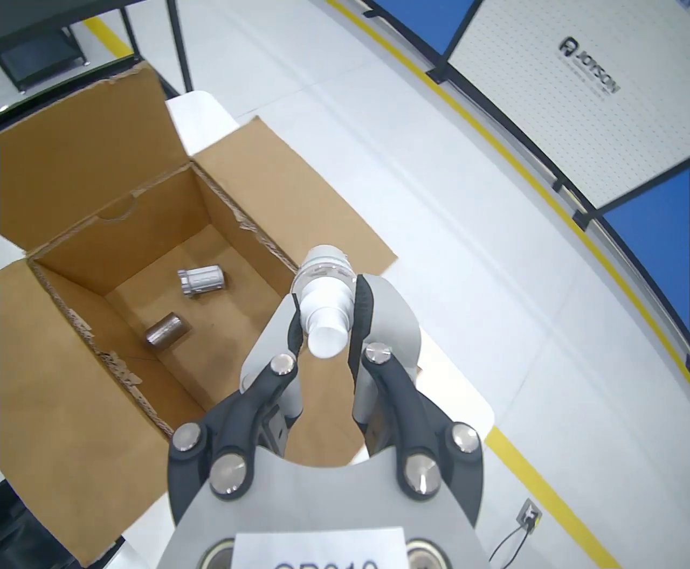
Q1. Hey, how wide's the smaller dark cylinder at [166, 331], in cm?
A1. 4.0

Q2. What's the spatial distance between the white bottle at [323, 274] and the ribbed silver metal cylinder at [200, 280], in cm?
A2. 36.0

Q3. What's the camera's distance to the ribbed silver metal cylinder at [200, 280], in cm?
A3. 41.4

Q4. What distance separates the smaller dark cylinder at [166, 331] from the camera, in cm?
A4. 38.9

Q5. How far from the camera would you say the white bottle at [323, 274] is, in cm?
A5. 12.3

